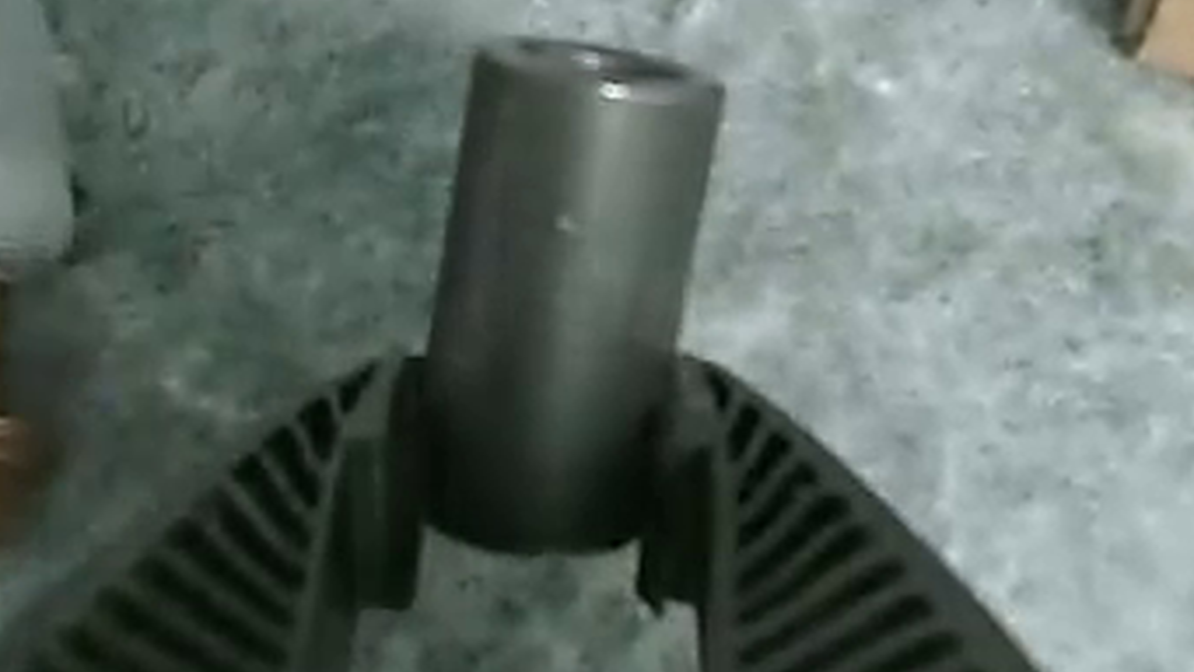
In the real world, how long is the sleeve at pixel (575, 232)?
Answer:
0.041 metres
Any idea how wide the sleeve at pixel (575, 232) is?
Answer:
0.020 metres
